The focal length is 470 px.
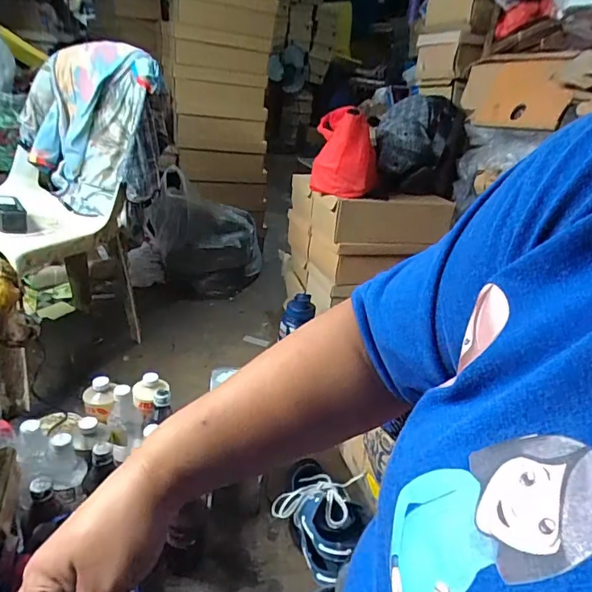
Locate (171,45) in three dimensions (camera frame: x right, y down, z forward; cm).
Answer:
(-53.3, -107.1, 200.4)

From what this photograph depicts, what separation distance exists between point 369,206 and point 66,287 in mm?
1033

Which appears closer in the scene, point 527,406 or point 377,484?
point 527,406

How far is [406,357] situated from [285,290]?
1274mm

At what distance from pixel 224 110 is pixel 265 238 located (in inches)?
22.36

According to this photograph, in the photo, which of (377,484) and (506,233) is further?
(377,484)

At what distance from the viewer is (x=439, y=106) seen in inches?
45.08

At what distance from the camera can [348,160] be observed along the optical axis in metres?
1.020

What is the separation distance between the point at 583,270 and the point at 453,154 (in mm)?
1058

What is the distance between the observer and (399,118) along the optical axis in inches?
44.31

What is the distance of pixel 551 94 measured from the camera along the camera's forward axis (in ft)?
2.849

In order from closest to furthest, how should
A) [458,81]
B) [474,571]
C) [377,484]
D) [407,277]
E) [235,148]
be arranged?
[474,571] < [407,277] < [377,484] < [458,81] < [235,148]

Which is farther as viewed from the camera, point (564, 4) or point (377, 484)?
point (564, 4)

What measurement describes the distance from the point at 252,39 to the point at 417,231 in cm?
102.2

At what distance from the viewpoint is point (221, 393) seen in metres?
0.322

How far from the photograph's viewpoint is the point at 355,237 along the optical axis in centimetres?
109.1

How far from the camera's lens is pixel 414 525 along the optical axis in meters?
0.176

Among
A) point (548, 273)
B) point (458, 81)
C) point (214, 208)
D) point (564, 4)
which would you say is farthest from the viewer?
point (214, 208)

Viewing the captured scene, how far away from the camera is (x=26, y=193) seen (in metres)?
1.163

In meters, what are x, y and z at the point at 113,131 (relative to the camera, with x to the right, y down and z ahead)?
(-0.442, -0.397, 1.133)

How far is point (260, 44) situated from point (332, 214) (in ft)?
3.338

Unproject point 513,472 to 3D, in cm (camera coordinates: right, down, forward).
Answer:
(7.4, 6.0, 15.9)

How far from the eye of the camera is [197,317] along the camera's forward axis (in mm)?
1523
